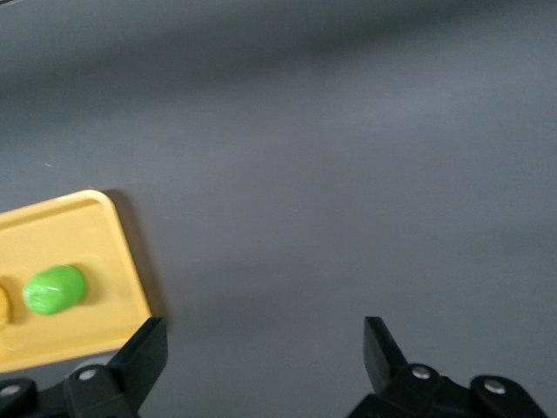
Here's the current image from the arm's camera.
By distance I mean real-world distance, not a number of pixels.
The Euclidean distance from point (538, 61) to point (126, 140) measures 61.0 centimetres.
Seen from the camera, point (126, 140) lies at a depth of 53.0 centimetres.
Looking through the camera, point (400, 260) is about 52.3 centimetres away.
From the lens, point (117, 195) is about 54.7 centimetres away.
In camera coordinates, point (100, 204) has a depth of 54.9 centimetres.
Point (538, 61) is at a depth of 45.9 centimetres.
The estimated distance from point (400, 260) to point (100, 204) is 49.1 centimetres.
